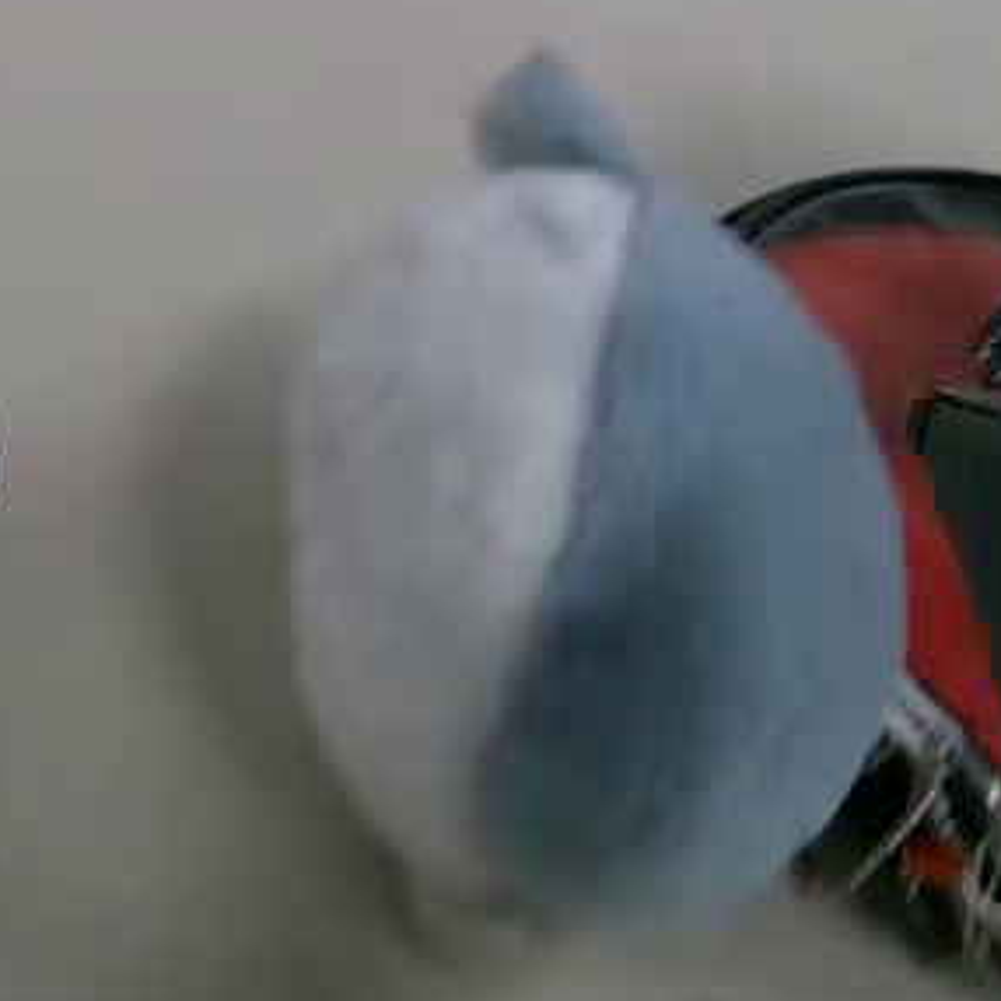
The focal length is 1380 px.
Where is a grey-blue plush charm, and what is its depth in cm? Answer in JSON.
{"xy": [603, 617], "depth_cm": 11.6}
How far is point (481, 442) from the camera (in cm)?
12.3
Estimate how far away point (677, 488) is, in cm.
11.9
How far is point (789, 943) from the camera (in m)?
0.15
